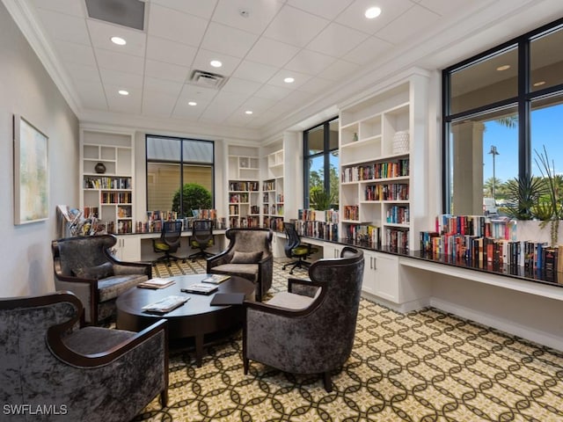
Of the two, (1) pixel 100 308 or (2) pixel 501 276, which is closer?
(2) pixel 501 276

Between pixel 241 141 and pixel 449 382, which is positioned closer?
pixel 449 382

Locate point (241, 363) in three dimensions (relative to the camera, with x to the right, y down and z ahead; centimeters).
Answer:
(-34, 129, 247)

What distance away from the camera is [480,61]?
343 cm

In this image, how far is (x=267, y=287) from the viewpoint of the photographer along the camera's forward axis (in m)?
4.20

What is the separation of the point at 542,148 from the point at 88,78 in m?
5.92

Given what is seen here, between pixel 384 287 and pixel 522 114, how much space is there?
239 centimetres

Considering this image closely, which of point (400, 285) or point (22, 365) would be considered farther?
point (400, 285)

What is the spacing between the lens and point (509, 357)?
255cm

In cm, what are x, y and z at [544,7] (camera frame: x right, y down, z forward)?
(230, -178, 257)

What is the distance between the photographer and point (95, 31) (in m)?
3.24

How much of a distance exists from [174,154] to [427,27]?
5922mm

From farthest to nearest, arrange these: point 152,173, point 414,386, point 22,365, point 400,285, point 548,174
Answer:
point 152,173 → point 400,285 → point 548,174 → point 414,386 → point 22,365

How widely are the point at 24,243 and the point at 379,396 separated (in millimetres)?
3509

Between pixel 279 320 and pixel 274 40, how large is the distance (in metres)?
3.12

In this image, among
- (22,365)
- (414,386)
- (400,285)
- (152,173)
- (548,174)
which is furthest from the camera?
(152,173)

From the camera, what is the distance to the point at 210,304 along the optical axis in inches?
103

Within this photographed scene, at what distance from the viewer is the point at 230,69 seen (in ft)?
13.9

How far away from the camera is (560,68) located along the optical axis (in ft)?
9.20

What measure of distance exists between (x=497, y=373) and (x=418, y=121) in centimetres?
275

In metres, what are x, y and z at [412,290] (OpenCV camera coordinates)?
(1.61, 0.98, 3.62)

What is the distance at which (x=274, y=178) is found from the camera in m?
7.22

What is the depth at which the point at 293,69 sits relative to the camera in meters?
4.23
